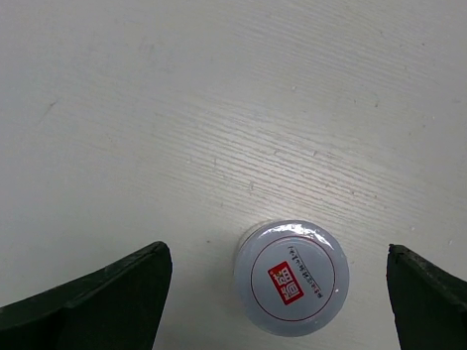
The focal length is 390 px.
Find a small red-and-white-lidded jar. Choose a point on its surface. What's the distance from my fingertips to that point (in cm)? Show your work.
Where the fingertips would meet: at (276, 252), depth ~ 14.9 cm
Small red-and-white-lidded jar: at (291, 291), depth ~ 20.2 cm
Ahead = object depth - fingertip depth = 20.2 - 14.9 = 5.3 cm
Right of the fingertips ~ 0.5 cm
Down from the fingertips ~ 2.6 cm
Total distance = sqrt(ahead**2 + right**2 + down**2) = sqrt(5.3**2 + 0.5**2 + 2.6**2) = 5.9 cm
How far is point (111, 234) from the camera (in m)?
0.280
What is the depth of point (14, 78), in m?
0.275
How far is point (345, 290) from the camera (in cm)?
20.6
